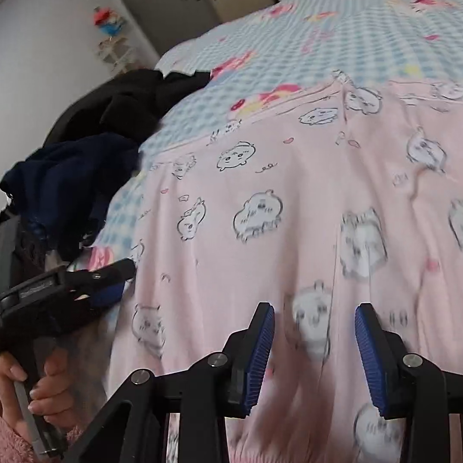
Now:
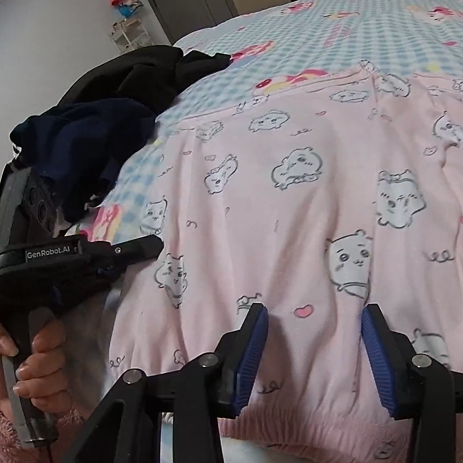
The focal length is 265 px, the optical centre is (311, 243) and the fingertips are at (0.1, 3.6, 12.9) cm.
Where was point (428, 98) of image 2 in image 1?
[402, 112]
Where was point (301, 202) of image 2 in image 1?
[260, 255]
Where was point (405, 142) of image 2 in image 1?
[372, 172]
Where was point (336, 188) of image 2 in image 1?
[297, 236]
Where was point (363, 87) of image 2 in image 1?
[333, 103]
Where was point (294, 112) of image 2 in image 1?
[261, 142]
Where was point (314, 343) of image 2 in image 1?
[278, 400]
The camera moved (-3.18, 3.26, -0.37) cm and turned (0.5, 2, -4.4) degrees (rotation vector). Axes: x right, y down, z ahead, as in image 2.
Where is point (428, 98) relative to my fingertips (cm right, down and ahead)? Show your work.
Same point in image 1: (402, 112)
Lens distortion: too large to triangulate
Depth by eye ≈ 21.5 cm
Right of the camera ≈ 11.7 cm
Down from the camera ≈ -14.4 cm
From the fingertips = (right, down, depth) − fingertips = (11.7, -14.4, 21.5) − (0.1, 3.6, 12.9) = (11.6, -18.0, 8.6) cm
Between the fingers? no
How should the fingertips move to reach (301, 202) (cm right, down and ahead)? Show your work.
Same point in image 1: (260, 255)
Lens distortion: small
Corrected for the turn = (260, 255) rotated by (-0.5, -2, 4.4) degrees = (249, 253)
Parallax in x = 249 − 301 = -52 px
Pixels from centre = 249 − 311 = -62 px
Depth = (focal length × move right − pixels from centre × move ahead) / parallax = (265 × (-3.18) − (-62) × (-0.37)) / (-52) = (-842.7 − 22.94) / (-52) = -865.64 / (-52) = 16.6 cm
Right of the camera = (x − centre x) × depth / focal length = (301 − 311) × 16.6 / 265 = -0.6 cm
Down from the camera = (y − centre y) × depth / focal length = (202 − 243) × 16.6 / 265 = -2.6 cm
From the fingertips = (right, down, depth) − fingertips = (-0.6, -2.6, 16.6) − (0.1, 3.6, 12.9) = (-0.7, -6.2, 3.7) cm
Between the fingers? no
